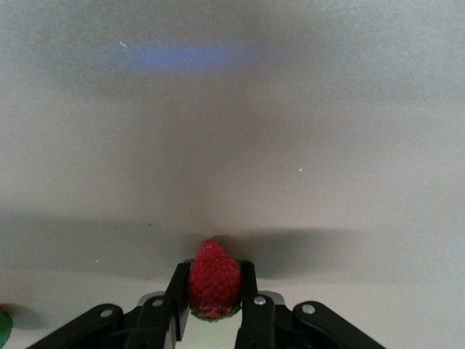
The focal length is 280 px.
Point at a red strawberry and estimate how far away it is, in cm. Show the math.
Position in the image: (215, 272)
Edge pixels: (214, 241), (214, 319)
Size in the image = 319 - 241 = 78 px
Actual size: about 3.6 cm
Depth = focal length * actual size / size in the image = 280 * 3.6 / 78 = 12.9 cm
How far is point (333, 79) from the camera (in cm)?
10.0
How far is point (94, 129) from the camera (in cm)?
11.6
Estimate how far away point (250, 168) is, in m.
0.122
